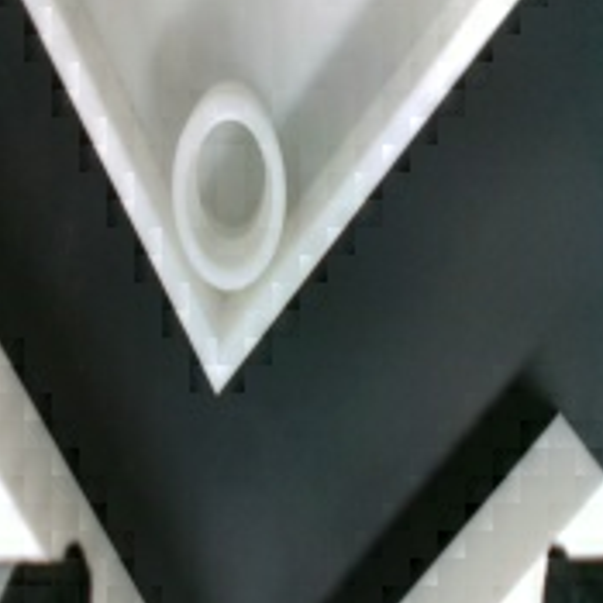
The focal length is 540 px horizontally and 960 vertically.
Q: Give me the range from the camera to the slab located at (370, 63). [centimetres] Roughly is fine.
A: 19 cm.
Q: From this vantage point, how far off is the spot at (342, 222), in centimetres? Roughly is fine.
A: 17 cm.
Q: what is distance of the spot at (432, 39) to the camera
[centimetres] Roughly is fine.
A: 18 cm.
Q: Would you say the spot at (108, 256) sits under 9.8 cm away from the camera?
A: No.
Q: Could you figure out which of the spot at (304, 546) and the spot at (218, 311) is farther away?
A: The spot at (304, 546).
